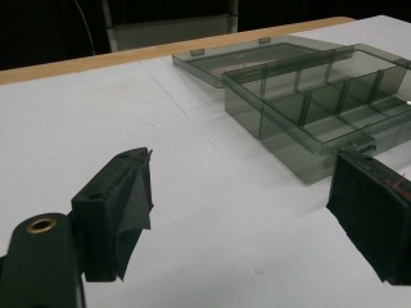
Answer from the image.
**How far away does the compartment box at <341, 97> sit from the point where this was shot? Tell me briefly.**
Roughly 10.5 in from the viewpoint.

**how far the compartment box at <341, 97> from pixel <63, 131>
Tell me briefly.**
roughly 10.5 in

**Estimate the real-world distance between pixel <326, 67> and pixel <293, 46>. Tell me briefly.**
5.3 in or so.

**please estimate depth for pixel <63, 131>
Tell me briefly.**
The camera is 10.4 in from pixel <63, 131>.

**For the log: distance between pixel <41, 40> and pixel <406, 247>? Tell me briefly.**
roughly 66.7 in

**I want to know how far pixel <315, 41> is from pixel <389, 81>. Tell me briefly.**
Around 7.9 in.

